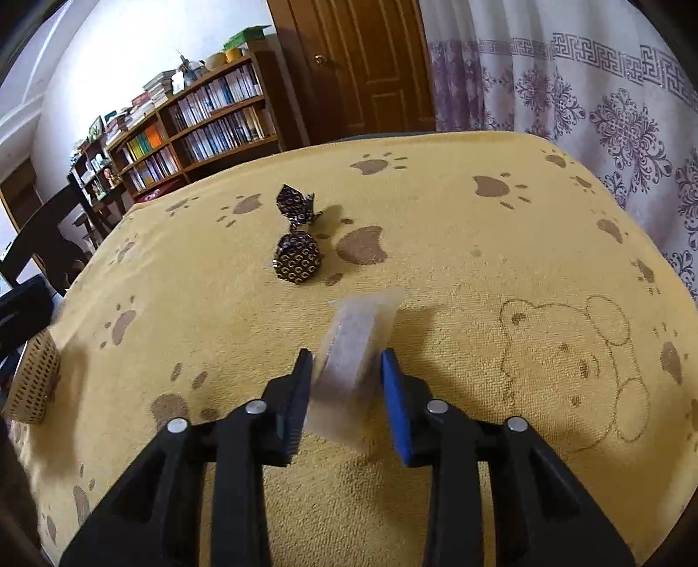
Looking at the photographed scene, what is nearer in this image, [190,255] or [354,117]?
[190,255]

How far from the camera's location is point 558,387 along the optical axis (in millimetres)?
95

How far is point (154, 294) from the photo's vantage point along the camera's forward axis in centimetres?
21.5

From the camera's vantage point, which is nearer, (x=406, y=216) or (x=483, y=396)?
(x=483, y=396)

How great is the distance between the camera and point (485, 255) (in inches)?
6.35

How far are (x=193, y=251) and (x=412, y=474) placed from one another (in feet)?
0.882

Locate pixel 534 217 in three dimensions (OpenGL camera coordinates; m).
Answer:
(0.153, 0.057, -0.175)

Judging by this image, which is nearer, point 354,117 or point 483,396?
point 483,396

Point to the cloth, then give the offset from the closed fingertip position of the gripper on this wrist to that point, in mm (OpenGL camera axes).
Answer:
[458,244], offset (76, 66, -43)

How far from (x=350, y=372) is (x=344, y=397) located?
12 mm

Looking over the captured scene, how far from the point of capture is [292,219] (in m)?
0.207

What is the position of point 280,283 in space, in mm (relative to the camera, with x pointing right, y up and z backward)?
(-46, 3, -185)

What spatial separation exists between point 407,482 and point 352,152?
13.54 inches

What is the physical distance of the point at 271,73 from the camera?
1082mm

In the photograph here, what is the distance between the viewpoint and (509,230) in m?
0.171

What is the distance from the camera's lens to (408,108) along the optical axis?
1.223 meters

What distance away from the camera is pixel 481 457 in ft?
0.210

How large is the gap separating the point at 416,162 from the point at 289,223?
0.156 m
